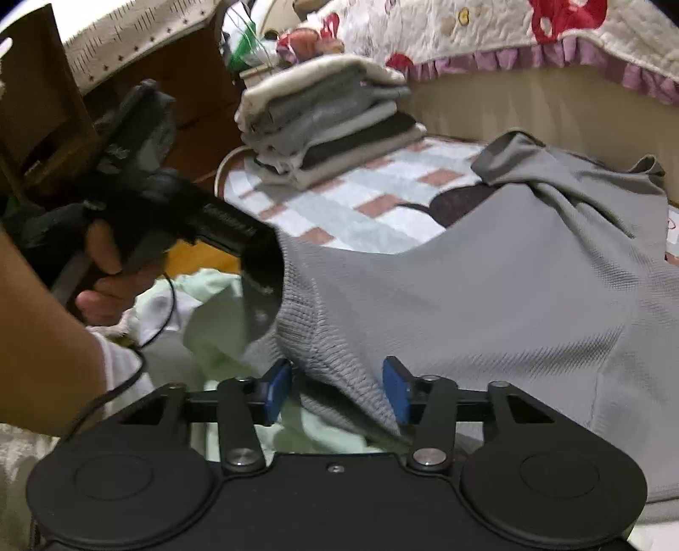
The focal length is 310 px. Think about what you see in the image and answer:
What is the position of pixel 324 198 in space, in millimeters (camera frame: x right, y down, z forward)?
(-17, -179, 579)

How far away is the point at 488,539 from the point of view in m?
0.034

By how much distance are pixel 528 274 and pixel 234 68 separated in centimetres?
125.5

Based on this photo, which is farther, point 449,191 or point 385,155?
point 385,155

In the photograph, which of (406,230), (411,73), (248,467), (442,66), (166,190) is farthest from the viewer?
(411,73)

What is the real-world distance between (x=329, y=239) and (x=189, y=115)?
0.743 meters

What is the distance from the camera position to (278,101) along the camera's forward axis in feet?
1.792

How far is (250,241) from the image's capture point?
18.7 cm

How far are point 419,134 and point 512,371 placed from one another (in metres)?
0.732

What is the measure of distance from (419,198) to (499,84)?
13.60 inches

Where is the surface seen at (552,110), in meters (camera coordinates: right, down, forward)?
(0.400, -0.335, 0.398)

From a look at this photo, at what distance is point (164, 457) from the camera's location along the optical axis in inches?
2.01

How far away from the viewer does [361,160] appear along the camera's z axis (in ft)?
2.248

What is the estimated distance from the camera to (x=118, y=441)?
0.172 feet

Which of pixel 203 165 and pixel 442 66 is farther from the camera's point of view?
pixel 203 165

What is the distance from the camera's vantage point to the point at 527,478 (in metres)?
0.044

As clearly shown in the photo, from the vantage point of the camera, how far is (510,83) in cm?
44.8

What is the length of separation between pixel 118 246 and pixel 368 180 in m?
0.510

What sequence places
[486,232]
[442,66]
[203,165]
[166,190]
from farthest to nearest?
1. [203,165]
2. [442,66]
3. [486,232]
4. [166,190]

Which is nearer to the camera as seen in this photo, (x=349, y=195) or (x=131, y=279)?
(x=131, y=279)

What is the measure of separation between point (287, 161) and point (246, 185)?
0.314m

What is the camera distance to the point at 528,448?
53 mm

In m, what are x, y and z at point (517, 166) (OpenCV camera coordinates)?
(0.287, -0.198, 0.403)
